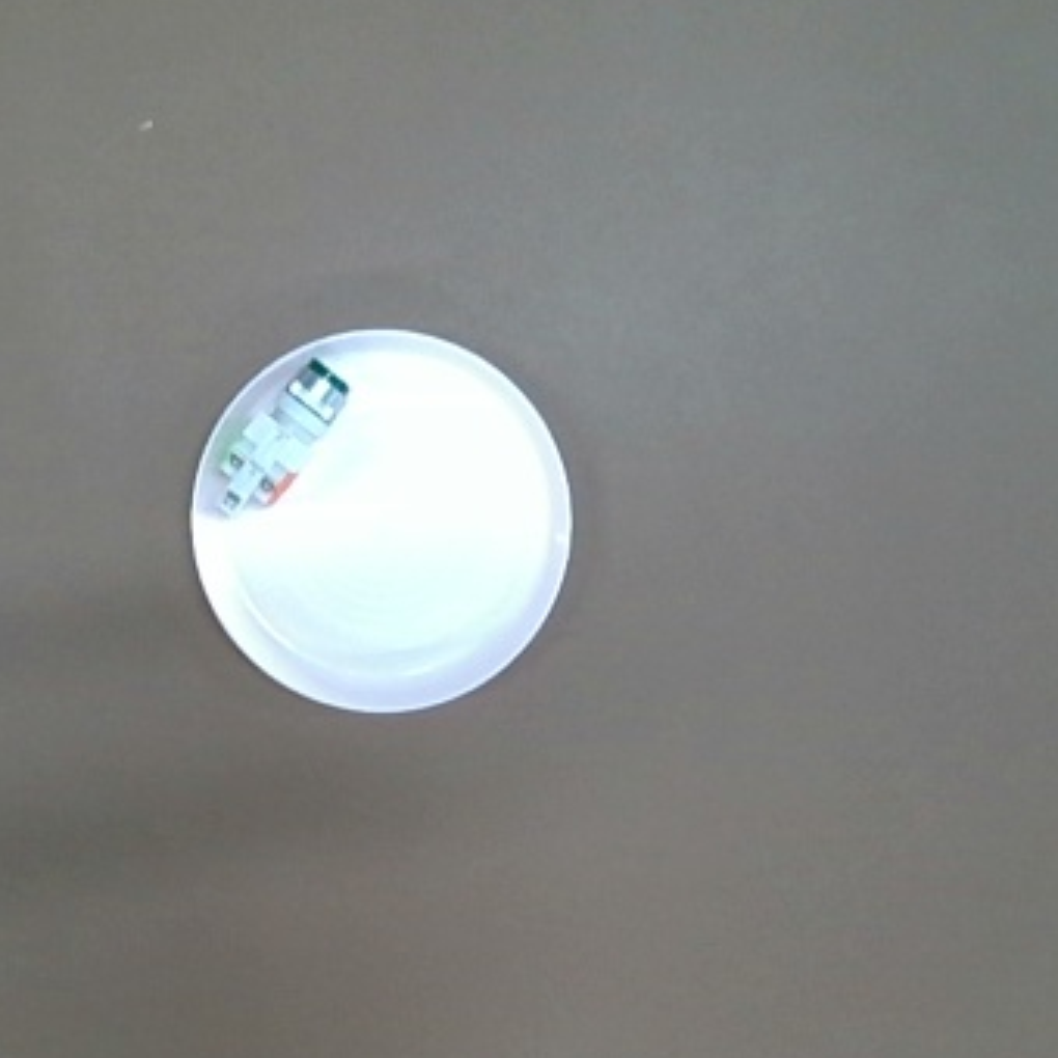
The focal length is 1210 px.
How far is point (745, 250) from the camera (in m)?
0.579
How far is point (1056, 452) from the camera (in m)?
0.604
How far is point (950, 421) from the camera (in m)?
0.600
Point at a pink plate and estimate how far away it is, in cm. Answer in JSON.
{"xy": [424, 564], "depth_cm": 60.6}
